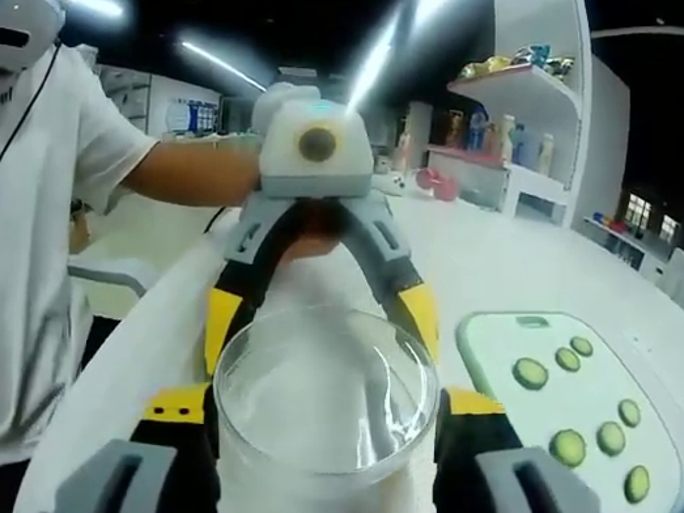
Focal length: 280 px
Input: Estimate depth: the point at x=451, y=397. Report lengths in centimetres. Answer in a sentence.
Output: Seen from the camera, the point at x=451, y=397 lies at a depth of 9.3 cm.
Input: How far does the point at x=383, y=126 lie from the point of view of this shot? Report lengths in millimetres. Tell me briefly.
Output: The point at x=383, y=126 sits 5844 mm from the camera.
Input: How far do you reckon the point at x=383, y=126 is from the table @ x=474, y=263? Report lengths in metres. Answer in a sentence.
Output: The Euclidean distance from the point at x=383, y=126 to the table @ x=474, y=263 measures 6.312 m.
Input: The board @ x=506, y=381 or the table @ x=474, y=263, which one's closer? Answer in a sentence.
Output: Looking at the table @ x=474, y=263 and the board @ x=506, y=381, what sits nearer the lens is the board.
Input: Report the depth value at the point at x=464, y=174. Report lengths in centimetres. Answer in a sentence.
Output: From the viewpoint of this photo, the point at x=464, y=174 is 98.3 cm away.
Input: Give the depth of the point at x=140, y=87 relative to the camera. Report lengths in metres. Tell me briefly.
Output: The depth of the point at x=140, y=87 is 3.131 m.
